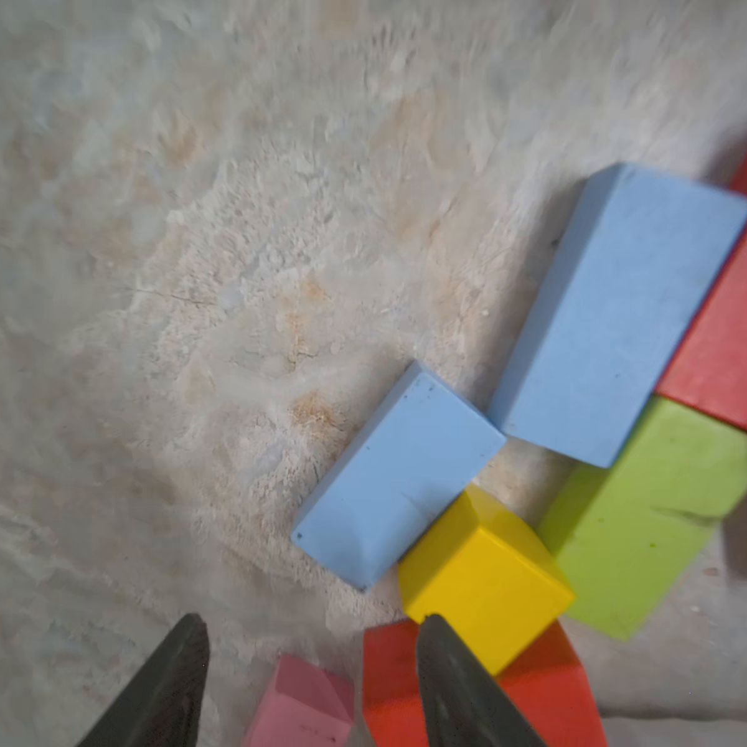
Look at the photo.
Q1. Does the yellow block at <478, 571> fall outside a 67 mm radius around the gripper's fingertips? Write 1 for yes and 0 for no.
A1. 0

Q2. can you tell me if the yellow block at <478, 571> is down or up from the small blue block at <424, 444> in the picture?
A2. down

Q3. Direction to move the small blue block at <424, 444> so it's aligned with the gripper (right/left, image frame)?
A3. left

